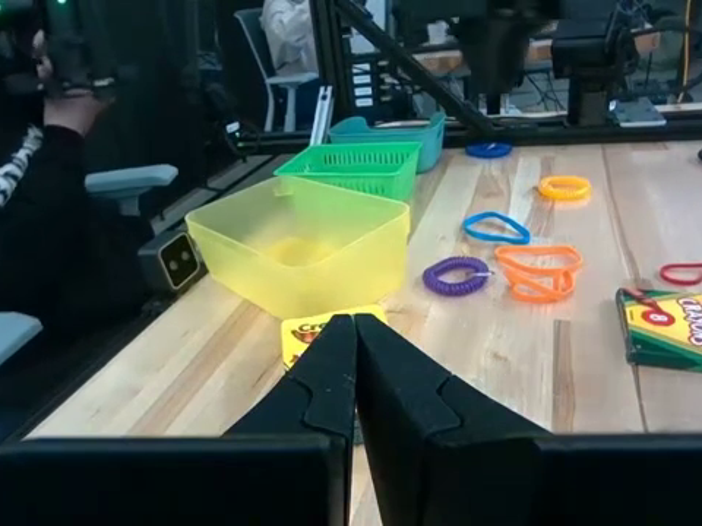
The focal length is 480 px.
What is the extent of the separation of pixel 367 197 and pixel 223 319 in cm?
16.3

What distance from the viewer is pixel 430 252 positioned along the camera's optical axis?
1.499 feet

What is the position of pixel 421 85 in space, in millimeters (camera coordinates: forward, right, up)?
(697, 102, 259)

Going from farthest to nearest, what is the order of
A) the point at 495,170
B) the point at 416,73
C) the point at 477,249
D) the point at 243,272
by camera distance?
the point at 416,73 → the point at 495,170 → the point at 477,249 → the point at 243,272

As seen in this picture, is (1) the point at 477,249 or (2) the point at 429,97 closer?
(1) the point at 477,249

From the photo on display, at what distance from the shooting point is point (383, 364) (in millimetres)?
81

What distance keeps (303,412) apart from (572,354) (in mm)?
298

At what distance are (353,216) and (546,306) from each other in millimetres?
180

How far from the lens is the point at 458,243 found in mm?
467

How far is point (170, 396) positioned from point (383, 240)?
193mm

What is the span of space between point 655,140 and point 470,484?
2.390 ft

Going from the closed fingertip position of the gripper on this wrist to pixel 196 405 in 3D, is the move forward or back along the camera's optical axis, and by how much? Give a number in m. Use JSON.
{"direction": "forward", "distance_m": 0.201}

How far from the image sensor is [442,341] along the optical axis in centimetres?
34.3

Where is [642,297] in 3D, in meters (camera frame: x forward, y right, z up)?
(0.343, 0.202, -0.024)

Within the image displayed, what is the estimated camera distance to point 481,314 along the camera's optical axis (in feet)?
1.20

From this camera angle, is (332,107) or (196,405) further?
(332,107)

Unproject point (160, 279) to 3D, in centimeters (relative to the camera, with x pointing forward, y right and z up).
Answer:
(42.5, -17.6, -1.5)

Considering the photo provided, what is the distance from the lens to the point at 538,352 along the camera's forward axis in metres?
0.32

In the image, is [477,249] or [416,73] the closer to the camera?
[477,249]

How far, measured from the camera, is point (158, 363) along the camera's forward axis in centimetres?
35.4

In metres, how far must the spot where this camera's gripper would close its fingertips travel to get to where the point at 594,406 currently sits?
0.23

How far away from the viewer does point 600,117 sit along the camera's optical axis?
0.66 meters

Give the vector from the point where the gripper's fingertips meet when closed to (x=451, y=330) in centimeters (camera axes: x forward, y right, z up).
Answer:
(24.2, 7.0, -3.1)

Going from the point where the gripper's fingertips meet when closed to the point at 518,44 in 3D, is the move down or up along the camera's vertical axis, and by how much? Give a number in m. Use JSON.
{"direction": "up", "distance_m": 0.241}

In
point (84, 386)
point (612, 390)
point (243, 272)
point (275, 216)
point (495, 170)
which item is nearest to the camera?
point (612, 390)

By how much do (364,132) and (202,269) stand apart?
36.3cm

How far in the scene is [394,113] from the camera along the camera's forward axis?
2.489 feet
